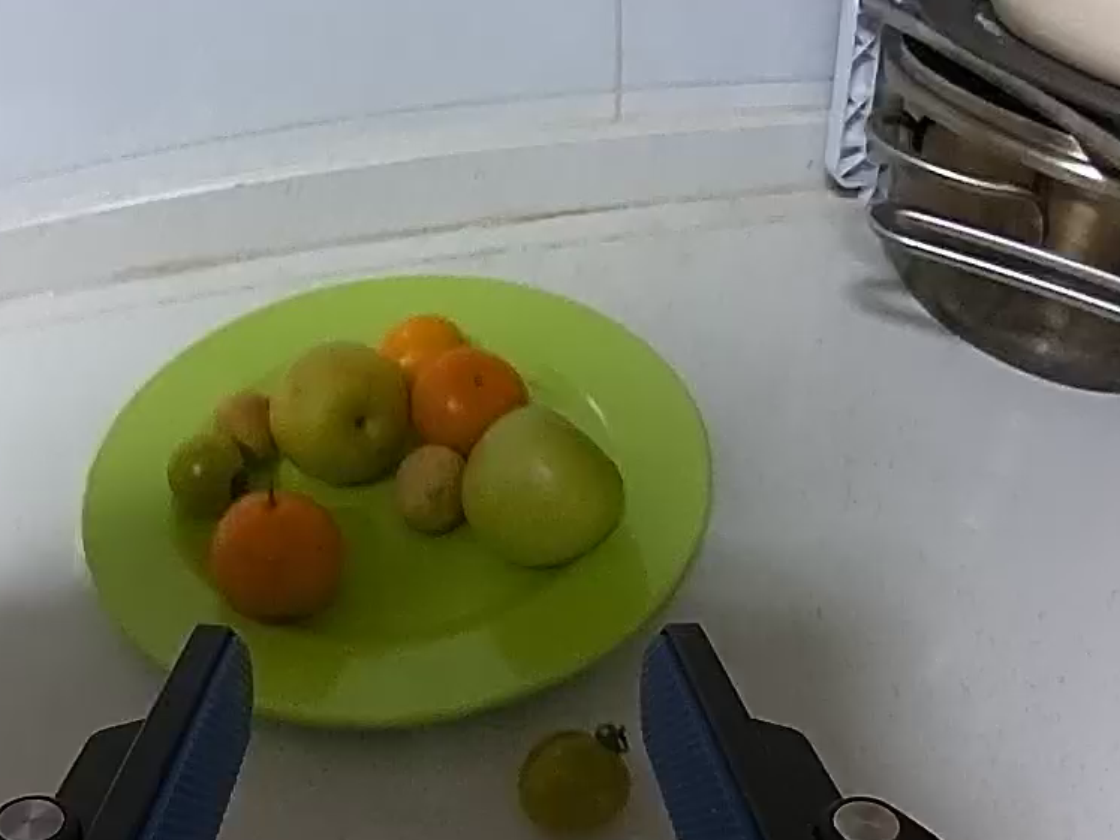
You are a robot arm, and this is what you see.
The green apple at (545,497) — how wide is it in reality in inches? Reply in plain English. The real-world width of the green apple at (545,497) is close to 2 inches.
Determine whether the brown round fruit at (279,544) is narrower than 0.8 inches. (yes/no) No.
depth from camera for the brown round fruit at (279,544)
I need it in inches. Reply in plain English. The camera depth at the brown round fruit at (279,544) is 11 inches.
The brown round fruit at (279,544) is how far from the lime-green plate at (436,632) in inches? Reply in plain English. The straight-line distance between the lime-green plate at (436,632) and the brown round fruit at (279,544) is 2 inches.
